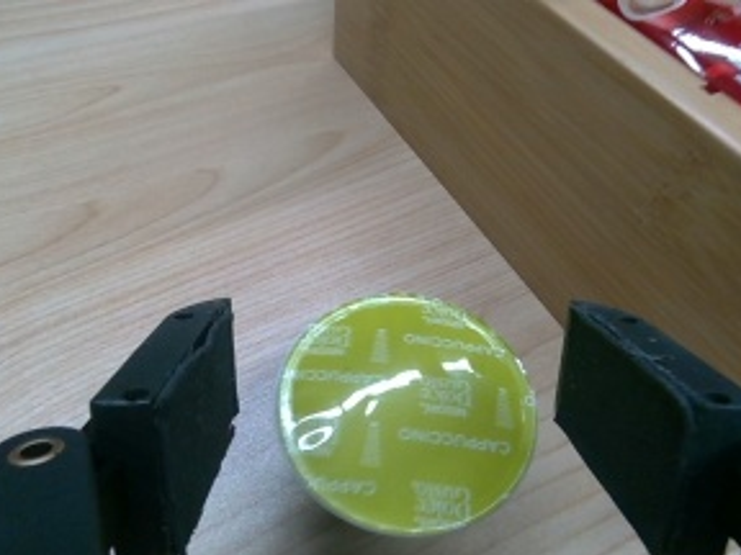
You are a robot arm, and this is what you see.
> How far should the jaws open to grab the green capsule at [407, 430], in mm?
The green capsule at [407, 430]: about 48 millimetres.
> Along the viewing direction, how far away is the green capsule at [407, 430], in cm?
The green capsule at [407, 430] sits about 10.9 centimetres away.
